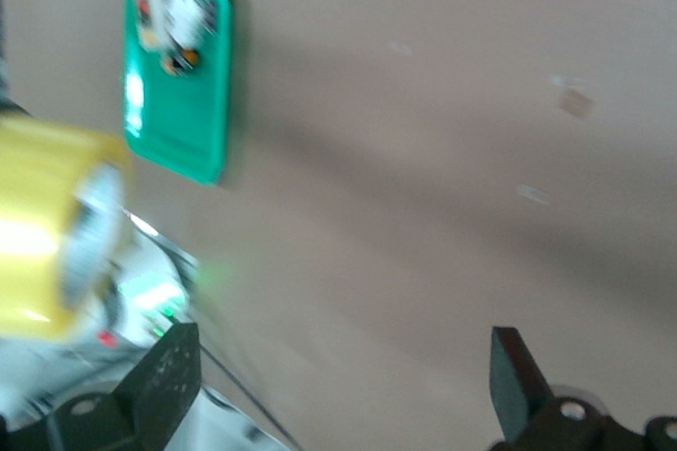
Question: The tape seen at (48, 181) is on the left or the right of the end effector?
Answer: left

Question: What is the up/down distance the TCP must travel in the tool frame to align with the tape? No need to be exact.
Answer: up 0.04 m

Question: What distance along the pointing axis separates the jaws from the tape? No need to be exact.
Answer: 0.10 m

